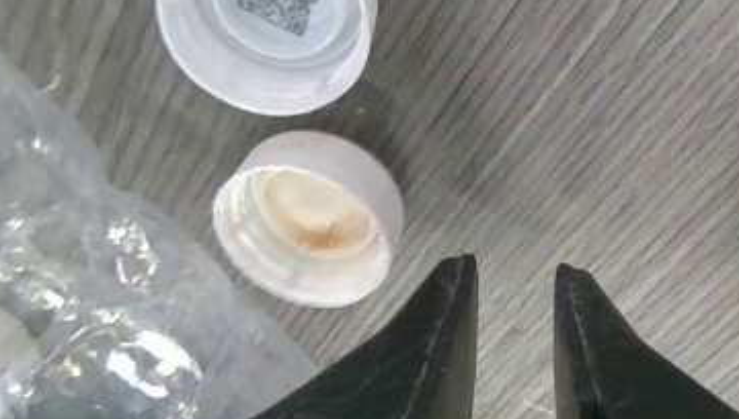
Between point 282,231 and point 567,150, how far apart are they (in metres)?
0.051

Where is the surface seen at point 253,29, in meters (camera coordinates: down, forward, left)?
(-0.028, 0.142, 0.017)

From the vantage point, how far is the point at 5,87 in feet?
0.434

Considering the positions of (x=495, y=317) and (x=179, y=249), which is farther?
(x=495, y=317)

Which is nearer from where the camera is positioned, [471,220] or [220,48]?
[220,48]

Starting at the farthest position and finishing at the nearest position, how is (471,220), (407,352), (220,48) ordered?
(471,220) → (220,48) → (407,352)

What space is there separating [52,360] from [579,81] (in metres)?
0.091

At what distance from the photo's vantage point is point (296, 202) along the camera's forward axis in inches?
6.20

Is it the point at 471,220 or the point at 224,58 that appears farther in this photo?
the point at 471,220

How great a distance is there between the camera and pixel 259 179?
6.12 inches

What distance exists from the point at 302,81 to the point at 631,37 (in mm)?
52

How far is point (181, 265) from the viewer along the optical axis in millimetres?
153

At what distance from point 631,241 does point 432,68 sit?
0.050 m

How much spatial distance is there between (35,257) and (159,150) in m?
0.033

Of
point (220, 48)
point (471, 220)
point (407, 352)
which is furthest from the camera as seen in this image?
point (471, 220)

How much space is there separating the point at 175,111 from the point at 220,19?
0.024 meters

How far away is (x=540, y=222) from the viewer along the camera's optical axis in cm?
16.0

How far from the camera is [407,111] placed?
150 mm

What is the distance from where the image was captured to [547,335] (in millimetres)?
177

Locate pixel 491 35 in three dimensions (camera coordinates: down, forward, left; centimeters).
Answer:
(-2.7, 13.9, -2.0)

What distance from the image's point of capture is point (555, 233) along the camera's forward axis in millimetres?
160

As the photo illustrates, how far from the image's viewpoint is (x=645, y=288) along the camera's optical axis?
0.165 metres

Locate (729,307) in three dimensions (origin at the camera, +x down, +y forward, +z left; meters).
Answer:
(0.019, 0.165, -0.070)
